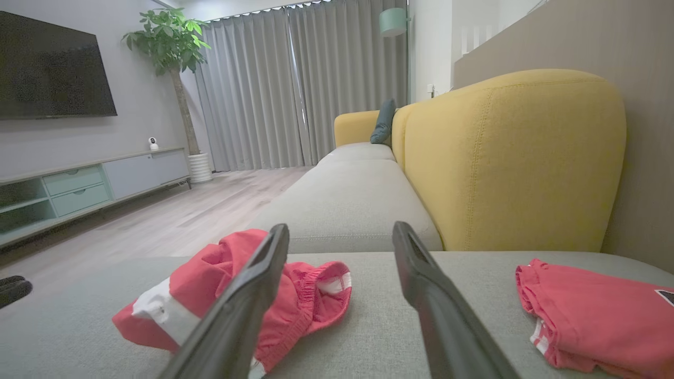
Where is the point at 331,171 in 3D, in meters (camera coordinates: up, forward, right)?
(0.201, 1.328, -0.028)

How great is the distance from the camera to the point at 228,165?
4114 mm

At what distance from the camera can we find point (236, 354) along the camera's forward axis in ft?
0.206

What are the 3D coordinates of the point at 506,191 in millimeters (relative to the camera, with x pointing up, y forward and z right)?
(38, 506, 334)

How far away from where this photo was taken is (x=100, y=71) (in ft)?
7.328

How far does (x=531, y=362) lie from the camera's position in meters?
0.234

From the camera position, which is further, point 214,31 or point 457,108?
point 214,31

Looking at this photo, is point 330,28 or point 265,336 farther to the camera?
point 330,28

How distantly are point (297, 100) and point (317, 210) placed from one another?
3.340 metres

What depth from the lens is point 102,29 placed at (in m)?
2.310

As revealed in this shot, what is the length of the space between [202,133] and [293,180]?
6.167 ft

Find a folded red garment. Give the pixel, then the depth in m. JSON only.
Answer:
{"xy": [594, 316], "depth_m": 0.237}

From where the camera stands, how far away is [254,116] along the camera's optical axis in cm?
380.5

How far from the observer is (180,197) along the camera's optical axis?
107.80 inches

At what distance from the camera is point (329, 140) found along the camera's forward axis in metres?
3.810

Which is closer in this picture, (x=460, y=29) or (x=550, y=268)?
(x=550, y=268)

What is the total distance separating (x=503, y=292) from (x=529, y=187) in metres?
0.272

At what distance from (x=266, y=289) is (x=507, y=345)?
0.918ft
